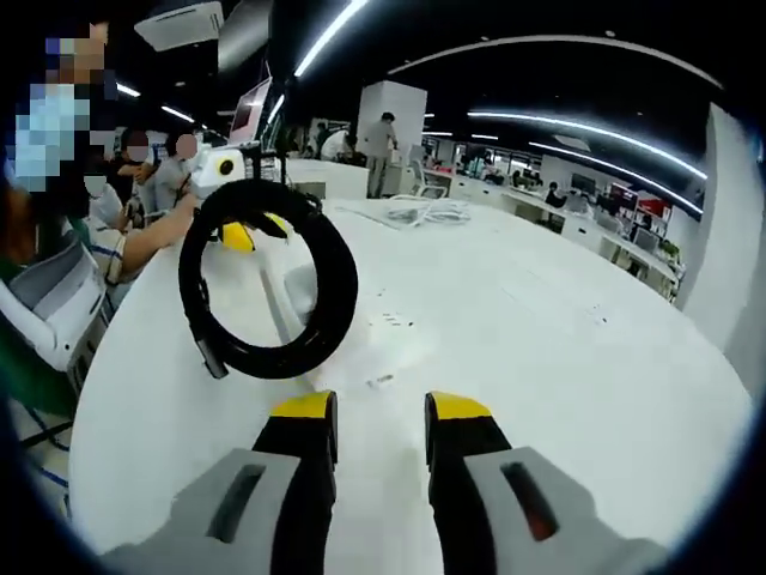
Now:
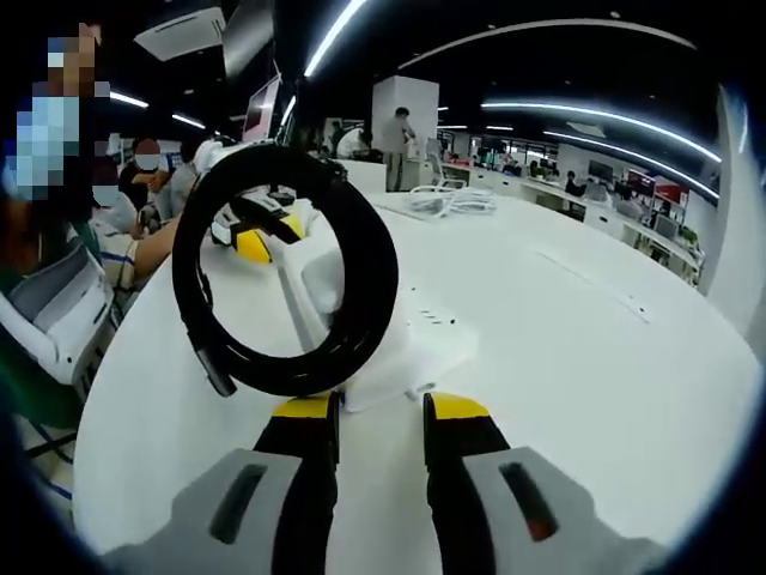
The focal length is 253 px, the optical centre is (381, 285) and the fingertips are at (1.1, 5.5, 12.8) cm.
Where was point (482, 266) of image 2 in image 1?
[448, 275]
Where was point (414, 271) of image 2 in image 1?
[382, 276]
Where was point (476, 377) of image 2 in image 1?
[433, 373]
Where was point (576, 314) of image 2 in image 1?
[534, 323]
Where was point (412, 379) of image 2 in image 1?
[372, 370]
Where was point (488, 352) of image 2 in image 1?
[443, 351]
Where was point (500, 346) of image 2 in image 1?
[455, 347]
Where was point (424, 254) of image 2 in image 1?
[394, 261]
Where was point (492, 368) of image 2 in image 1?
[445, 365]
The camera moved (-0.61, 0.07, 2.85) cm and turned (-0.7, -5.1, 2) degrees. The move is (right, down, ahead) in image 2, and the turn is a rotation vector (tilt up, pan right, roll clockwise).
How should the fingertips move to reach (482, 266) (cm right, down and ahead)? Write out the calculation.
Same point in image 1: (448, 275)
Lens distortion: too large to triangulate
Estimated depth ≈ 29.7 cm
Right of the camera ≈ 12.6 cm
Down from the camera ≈ -2.4 cm
Offset = (right, down, depth) - fingertips = (12.6, -2.4, 29.7) - (1.1, 5.5, 12.8) = (11.5, -7.9, 16.9) cm
Between the fingers? no
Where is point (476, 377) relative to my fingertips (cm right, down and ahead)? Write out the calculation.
Same point in image 1: (433, 373)
Lens distortion: too large to triangulate
Estimated depth ≈ 14.7 cm
Right of the camera ≈ 6.1 cm
Down from the camera ≈ 6.0 cm
Offset = (right, down, depth) - fingertips = (6.1, 6.0, 14.7) - (1.1, 5.5, 12.8) = (5.0, 0.5, 1.9) cm
Between the fingers? no
